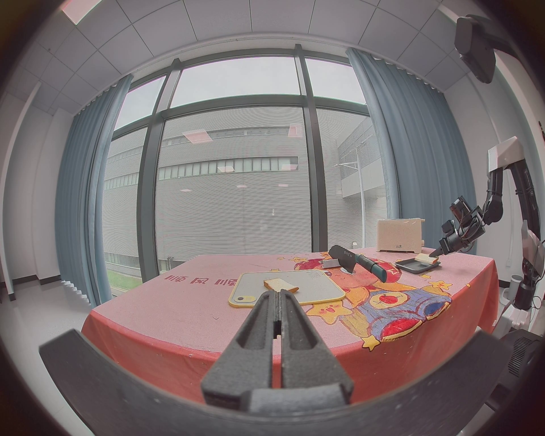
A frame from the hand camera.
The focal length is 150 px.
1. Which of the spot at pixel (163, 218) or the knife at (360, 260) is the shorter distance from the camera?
the knife at (360, 260)
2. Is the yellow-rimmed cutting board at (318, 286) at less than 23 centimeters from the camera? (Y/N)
N
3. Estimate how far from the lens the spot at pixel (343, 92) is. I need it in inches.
45.6 inches
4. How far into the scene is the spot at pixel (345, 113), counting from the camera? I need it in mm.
1167 millimeters
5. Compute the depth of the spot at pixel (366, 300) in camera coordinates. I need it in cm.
25.5 centimeters
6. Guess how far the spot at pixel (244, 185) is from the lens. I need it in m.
1.183 meters
